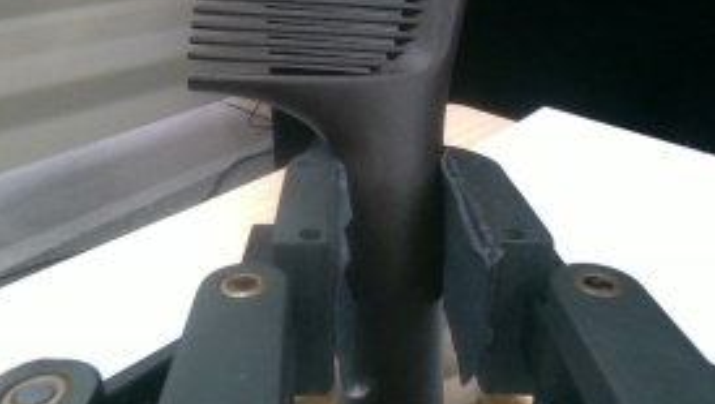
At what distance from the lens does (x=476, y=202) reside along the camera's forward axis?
0.291 ft

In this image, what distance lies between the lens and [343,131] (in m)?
0.091

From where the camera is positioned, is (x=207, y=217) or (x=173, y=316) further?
(x=207, y=217)

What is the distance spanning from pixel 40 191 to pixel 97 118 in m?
0.428

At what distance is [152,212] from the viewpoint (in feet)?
5.090

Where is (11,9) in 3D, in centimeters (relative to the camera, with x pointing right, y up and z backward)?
(-71.3, 39.7, -110.7)

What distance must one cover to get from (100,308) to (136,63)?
121.2 centimetres

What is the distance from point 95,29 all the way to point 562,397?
1.395 meters

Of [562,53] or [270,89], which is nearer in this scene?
[270,89]

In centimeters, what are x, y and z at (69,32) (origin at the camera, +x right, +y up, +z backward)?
(-64.3, 37.8, -120.8)

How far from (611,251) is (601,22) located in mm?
538

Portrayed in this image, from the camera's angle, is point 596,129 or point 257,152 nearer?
point 596,129

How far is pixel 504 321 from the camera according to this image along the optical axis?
0.080m

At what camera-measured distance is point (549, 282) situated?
0.075 meters

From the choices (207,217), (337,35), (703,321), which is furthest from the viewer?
(207,217)

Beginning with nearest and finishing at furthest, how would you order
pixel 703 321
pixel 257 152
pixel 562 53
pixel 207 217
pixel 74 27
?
pixel 703 321, pixel 207 217, pixel 562 53, pixel 74 27, pixel 257 152

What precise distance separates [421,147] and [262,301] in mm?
40

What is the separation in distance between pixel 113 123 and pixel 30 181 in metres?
0.475

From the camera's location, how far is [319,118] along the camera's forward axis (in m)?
0.090

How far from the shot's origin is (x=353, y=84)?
0.088 m

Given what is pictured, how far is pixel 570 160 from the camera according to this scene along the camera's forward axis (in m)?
0.405

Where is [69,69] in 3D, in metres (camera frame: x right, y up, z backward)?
(-0.656, 0.303, -1.240)

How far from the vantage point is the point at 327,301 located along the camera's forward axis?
8.0 cm
